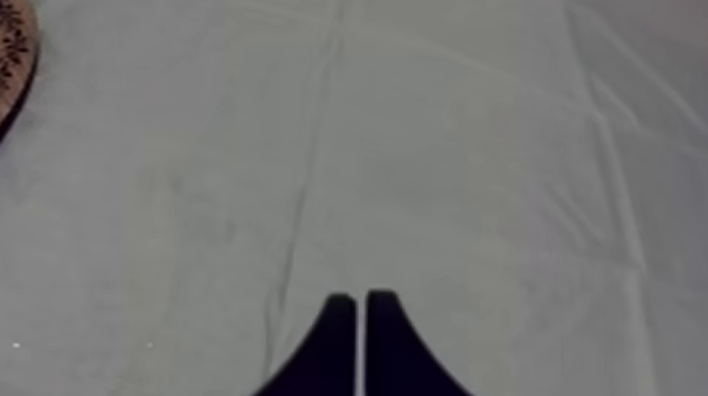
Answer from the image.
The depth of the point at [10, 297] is 26.0 centimetres.
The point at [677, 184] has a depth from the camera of 43.8 centimetres.
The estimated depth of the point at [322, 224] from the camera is 33.4 centimetres.
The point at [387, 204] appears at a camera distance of 35.3 centimetres.
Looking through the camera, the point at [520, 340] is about 30.9 centimetres away.
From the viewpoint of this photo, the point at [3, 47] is 35.5 centimetres away.
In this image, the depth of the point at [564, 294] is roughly 33.6 centimetres.
